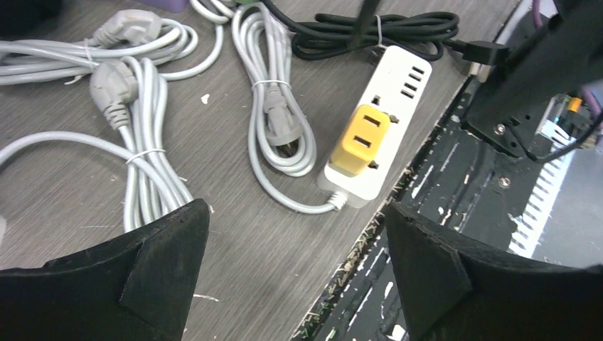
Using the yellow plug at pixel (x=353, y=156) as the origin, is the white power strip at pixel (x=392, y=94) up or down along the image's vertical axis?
Up
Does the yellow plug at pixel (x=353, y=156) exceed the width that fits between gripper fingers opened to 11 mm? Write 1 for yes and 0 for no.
1
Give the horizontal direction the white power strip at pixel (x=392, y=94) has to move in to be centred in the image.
Left
